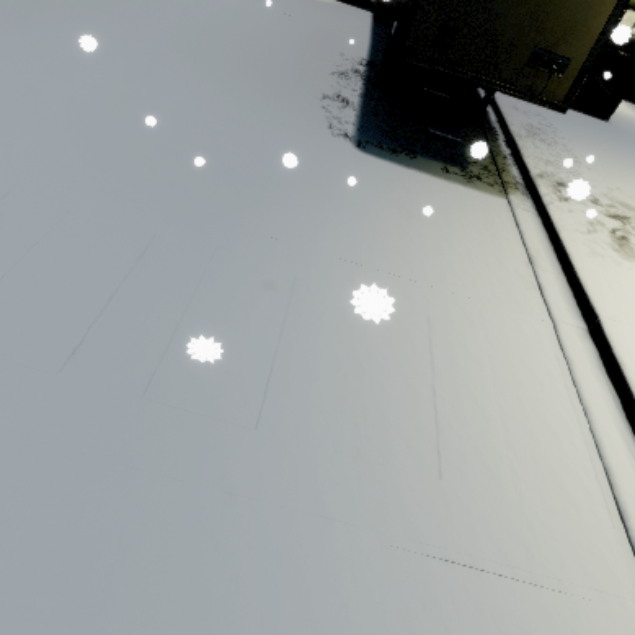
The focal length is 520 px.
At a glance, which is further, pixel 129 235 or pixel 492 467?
pixel 129 235

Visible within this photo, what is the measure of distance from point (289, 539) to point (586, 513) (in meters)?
2.35

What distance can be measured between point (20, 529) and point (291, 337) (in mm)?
2378

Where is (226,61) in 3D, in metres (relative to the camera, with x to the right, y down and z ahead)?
(-1.65, -4.61, 9.22)

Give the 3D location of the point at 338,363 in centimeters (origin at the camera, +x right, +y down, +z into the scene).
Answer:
(18, 38, 446)

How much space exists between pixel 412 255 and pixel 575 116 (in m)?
8.96

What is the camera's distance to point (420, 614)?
10.3 ft

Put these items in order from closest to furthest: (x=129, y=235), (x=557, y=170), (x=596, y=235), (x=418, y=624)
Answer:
(x=418, y=624) < (x=129, y=235) < (x=596, y=235) < (x=557, y=170)

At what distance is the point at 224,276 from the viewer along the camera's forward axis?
4855 millimetres

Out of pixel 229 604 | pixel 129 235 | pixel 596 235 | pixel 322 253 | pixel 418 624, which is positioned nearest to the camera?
pixel 229 604

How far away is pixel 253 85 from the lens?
8.71 meters

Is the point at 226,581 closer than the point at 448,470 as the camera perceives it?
Yes

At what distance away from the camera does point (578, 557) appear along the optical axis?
372cm

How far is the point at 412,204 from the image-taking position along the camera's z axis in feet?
23.1

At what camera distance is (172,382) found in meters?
3.82

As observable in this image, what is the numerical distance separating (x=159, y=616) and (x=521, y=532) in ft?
8.06

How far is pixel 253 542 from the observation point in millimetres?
3156

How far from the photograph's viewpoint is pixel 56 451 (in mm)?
3224

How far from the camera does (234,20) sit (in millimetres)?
11301

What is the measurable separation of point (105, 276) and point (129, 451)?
5.65 feet

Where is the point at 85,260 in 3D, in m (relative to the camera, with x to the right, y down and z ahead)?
(-2.01, -0.50, 4.51)

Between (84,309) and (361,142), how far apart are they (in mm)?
5504

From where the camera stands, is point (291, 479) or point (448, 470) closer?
point (291, 479)
